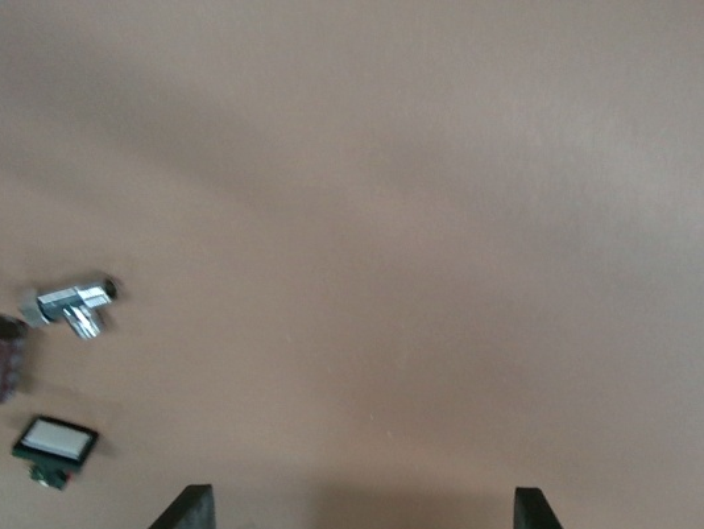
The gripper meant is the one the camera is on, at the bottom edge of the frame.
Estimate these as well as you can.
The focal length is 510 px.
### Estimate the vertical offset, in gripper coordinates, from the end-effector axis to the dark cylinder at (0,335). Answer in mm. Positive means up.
36

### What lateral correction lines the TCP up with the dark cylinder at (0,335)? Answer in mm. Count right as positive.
-263

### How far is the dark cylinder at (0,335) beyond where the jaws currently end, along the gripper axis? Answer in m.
0.189

